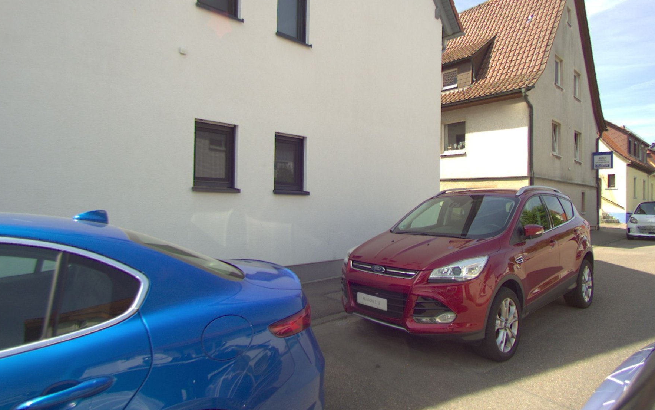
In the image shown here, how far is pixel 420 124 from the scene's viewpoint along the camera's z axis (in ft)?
28.7

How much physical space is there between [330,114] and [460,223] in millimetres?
2998

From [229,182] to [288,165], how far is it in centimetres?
118

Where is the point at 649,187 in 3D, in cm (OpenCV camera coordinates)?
(2418, -125, 2800)

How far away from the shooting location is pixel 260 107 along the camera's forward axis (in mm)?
5895

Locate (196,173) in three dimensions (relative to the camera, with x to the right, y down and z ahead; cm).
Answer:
(-193, -45, 536)

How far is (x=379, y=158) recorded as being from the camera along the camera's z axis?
25.7ft

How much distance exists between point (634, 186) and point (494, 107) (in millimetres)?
17410

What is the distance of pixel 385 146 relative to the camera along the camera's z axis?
792 cm

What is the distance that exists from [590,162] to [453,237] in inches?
698

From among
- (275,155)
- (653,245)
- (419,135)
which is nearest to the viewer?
(275,155)

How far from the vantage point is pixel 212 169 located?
5502mm

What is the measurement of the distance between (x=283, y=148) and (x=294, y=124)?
0.44 metres

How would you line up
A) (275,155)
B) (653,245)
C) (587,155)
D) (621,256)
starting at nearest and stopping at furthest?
(275,155) → (621,256) → (653,245) → (587,155)

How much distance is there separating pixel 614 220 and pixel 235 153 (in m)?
26.6

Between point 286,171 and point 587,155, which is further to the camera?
point 587,155

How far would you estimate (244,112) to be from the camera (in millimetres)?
5690

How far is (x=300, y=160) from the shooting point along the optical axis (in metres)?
6.56

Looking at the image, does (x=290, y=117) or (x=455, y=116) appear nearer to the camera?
(x=290, y=117)

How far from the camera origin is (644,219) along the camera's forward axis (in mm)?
14933

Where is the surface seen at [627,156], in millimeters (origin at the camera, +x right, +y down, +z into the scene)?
(19072, -2987, 23656)

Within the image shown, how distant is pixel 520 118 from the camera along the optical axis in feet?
42.9

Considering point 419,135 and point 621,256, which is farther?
point 621,256
